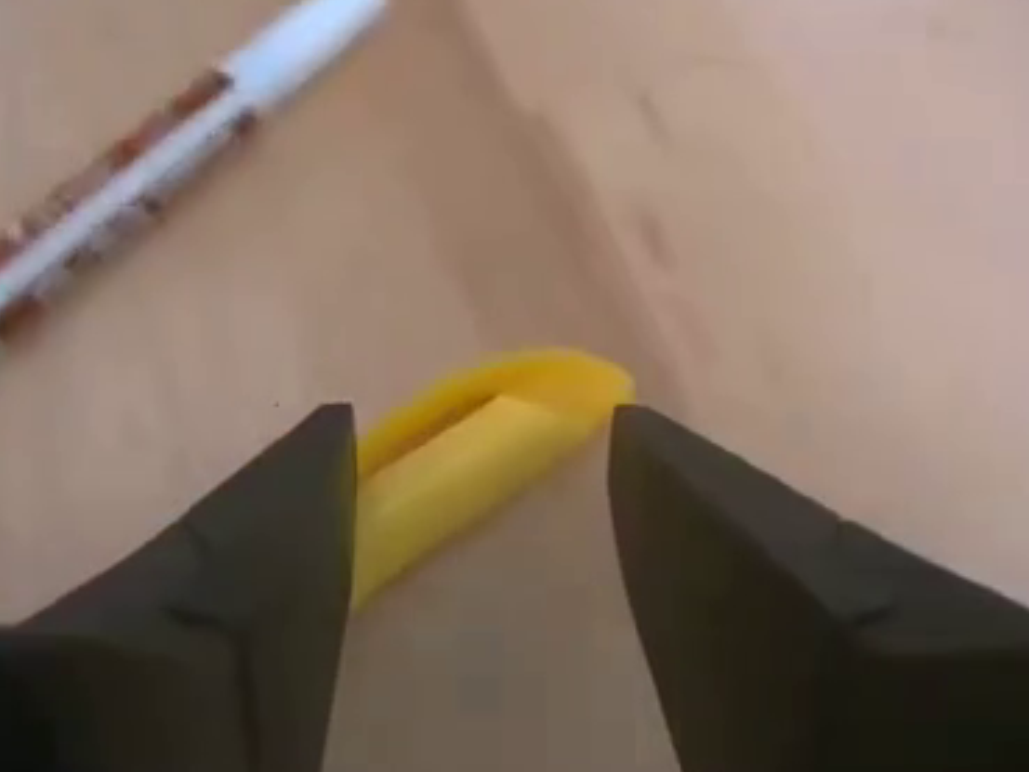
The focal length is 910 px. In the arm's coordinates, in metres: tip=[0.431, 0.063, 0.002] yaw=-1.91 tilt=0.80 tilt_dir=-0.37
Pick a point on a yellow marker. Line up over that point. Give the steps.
Yellow marker: pixel (464, 447)
Spot straight below the gripper: (488, 451)
Error right in the picture ≈ -0.003 m
Error up in the picture ≈ 0.000 m
Picture right, in the arm's axes = (cos(yaw), sin(yaw)) = (cos(-1.91), sin(-1.91)) = (-0.333, -0.943)
Picture up, in the arm's axes = (-sin(yaw), cos(yaw)) = (0.943, -0.333)
Move = error right × picture right + error up × picture up = -0.003 × (-0.333, -0.943) + 0.000 × (0.943, -0.333) = (0.001, 0.003) m
New position = tip + move = (0.431, 0.063) + (0.001, 0.003) = (0.432, 0.066) m
Length of the move = √(0.001² + 0.003²) = 0.003 m
Lined up to begin with (within 0.02 m)? 0.003 < 0.02, so yes
